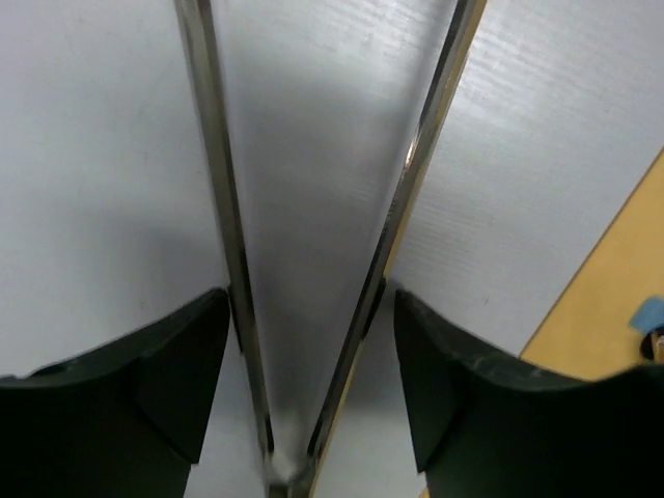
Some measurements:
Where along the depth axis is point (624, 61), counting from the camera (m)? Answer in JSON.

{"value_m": 0.119}

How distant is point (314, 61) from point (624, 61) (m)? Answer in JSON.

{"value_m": 0.091}

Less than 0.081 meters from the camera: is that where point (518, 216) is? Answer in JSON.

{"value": false}

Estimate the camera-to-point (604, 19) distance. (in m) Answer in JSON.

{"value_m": 0.115}

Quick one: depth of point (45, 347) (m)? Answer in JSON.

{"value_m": 0.164}

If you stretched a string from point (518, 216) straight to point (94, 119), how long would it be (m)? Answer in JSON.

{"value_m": 0.143}

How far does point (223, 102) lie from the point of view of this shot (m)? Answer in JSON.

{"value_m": 0.127}

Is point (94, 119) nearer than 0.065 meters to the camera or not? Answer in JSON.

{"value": false}

